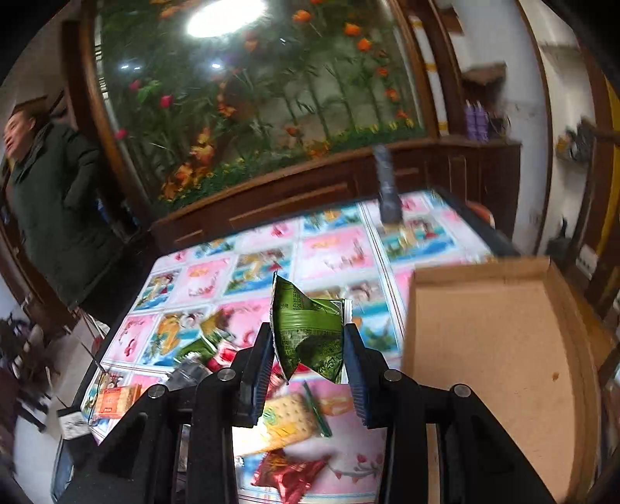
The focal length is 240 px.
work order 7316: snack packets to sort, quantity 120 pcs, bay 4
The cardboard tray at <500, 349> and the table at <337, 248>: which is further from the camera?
table
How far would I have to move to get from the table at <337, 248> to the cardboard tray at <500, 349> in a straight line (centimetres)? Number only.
31.1
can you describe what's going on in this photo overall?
a black two-jawed gripper is holding a green packet above a table with a colourful patterned cover, where more wrapped items are scattered next to an open cardboard box. a person in a dark coat stands on the left, and there's a big framed panel of plants and flowers behind the table.
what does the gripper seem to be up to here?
picking up packets, probably to box them
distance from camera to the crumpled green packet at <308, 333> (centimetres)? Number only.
10.7
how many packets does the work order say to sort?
the work order says to sort 120 pcs.
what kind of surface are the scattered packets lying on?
they're on a table with a colourful cover printed with picture squares.
